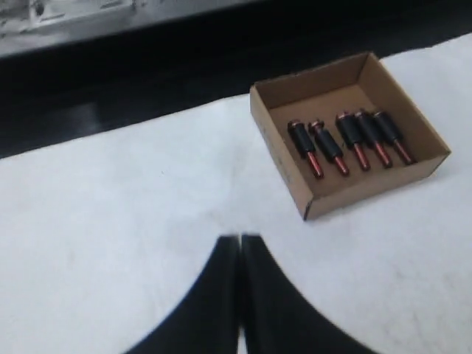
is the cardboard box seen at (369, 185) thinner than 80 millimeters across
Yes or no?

no

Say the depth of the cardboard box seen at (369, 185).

about 368 millimeters

